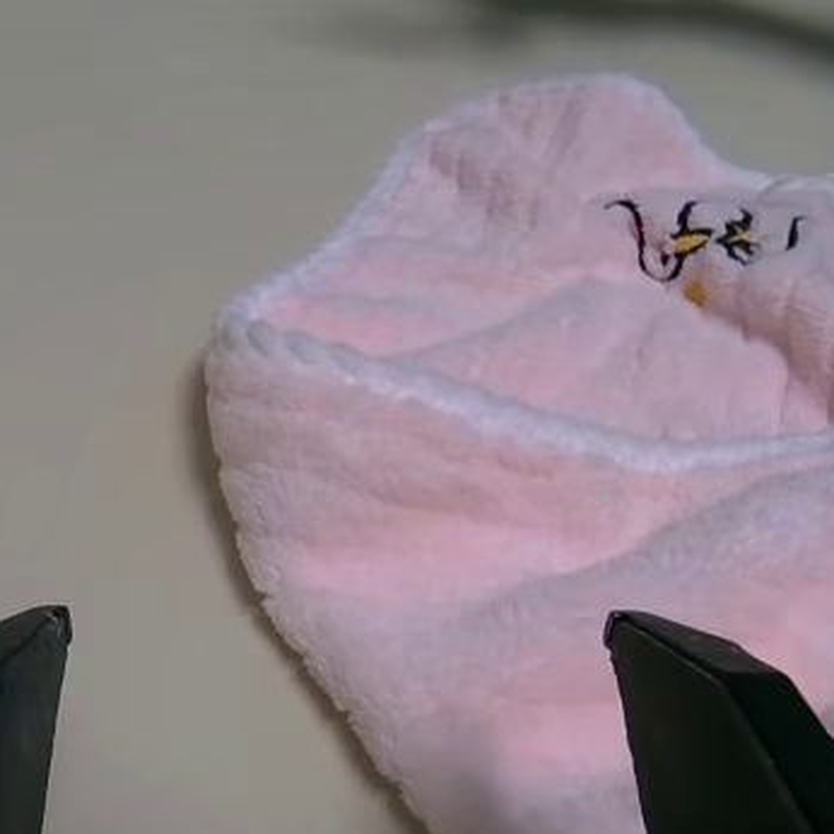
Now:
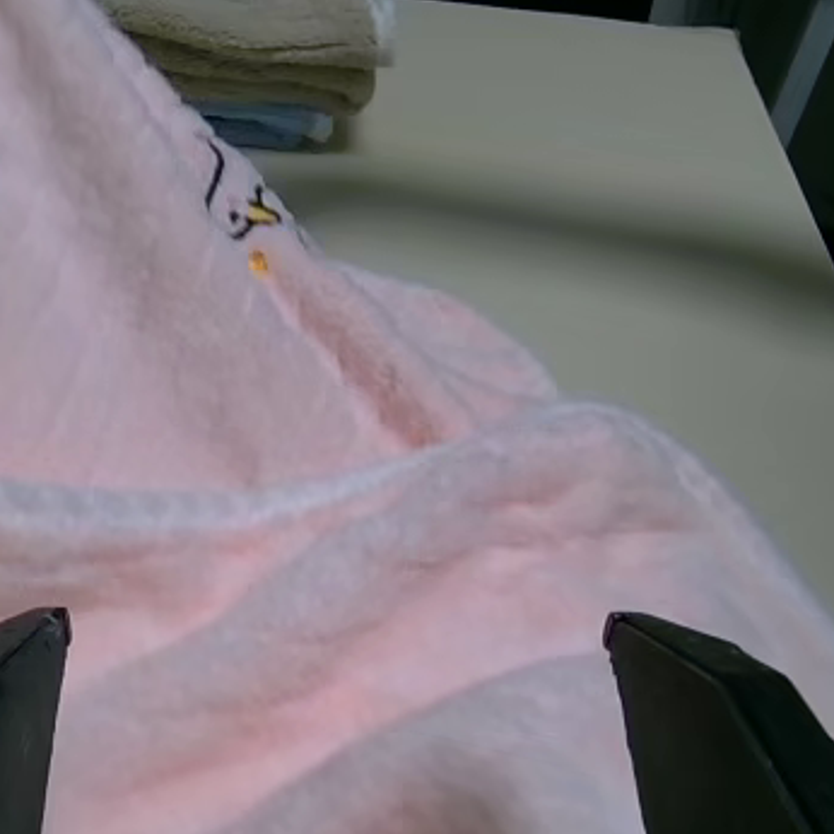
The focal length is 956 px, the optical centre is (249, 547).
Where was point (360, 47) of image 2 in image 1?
out of view
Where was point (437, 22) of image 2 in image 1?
out of view
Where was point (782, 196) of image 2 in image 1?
out of view
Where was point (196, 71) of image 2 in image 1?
out of view
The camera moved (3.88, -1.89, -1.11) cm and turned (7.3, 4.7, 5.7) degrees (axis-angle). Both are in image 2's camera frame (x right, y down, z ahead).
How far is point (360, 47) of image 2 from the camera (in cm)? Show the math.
In image 1: out of view, so can't triangulate
Estimated depth ~ 45.1 cm
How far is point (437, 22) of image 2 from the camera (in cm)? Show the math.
In image 1: out of view, so can't triangulate
Estimated depth ~ 67.5 cm
